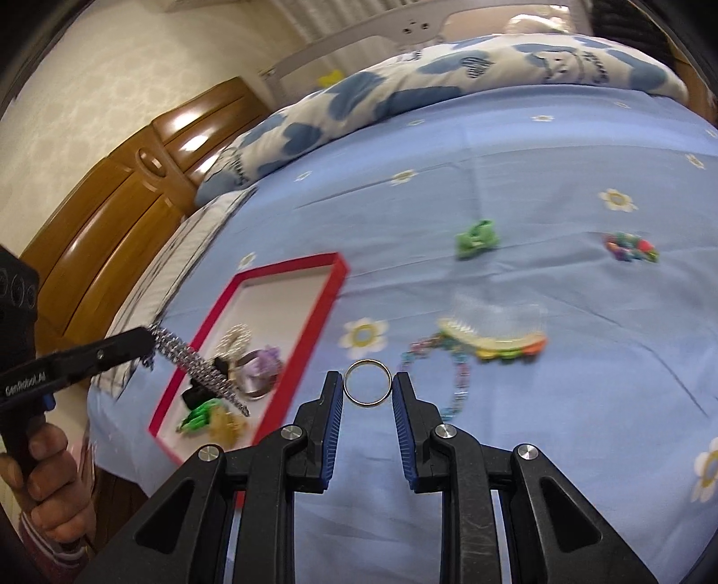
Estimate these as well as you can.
Question: How long would a straight line from pixel <409, 302> to the box located at <287, 265> be?
Answer: approx 0.190 meters

Question: From where this photo was taken, how far away is the box located at <287, 265>?
Answer: Estimated at 0.364 meters.

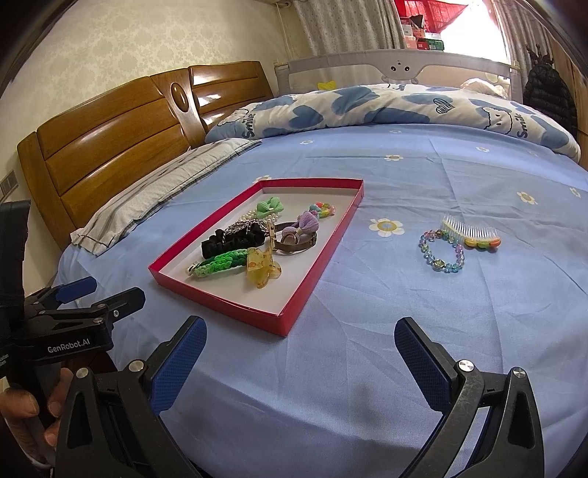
Question: How long would a straight line from the sheet located at <368, 368> to the red tray located at <316, 272> be?
Answer: approx 0.102 meters

Question: From where this photo was taken, how far away is the red tray located at <316, 272>?
Answer: Estimated at 0.213 meters.

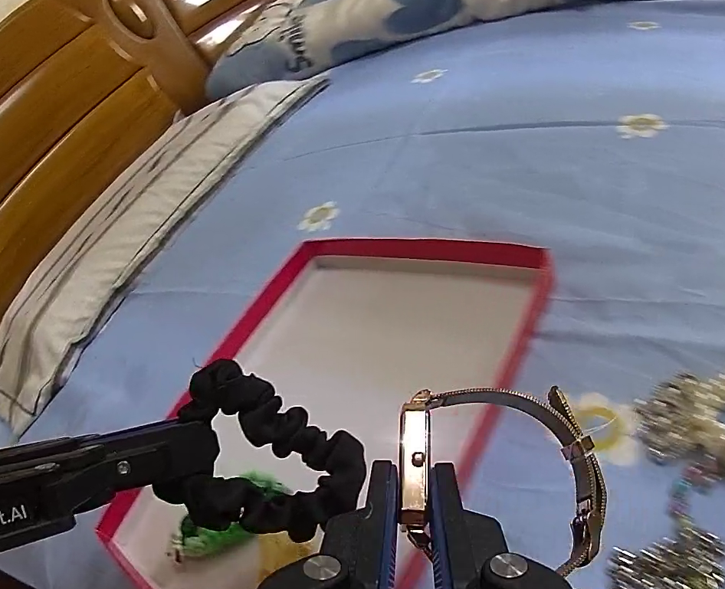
Question: How long would a straight line from the bed located at <665, 195> to pixel <44, 482> be?
Answer: approx 0.377 meters

Question: From where this photo was taken, how far away is the bed located at <665, 195>?
Answer: Estimated at 0.284 meters.

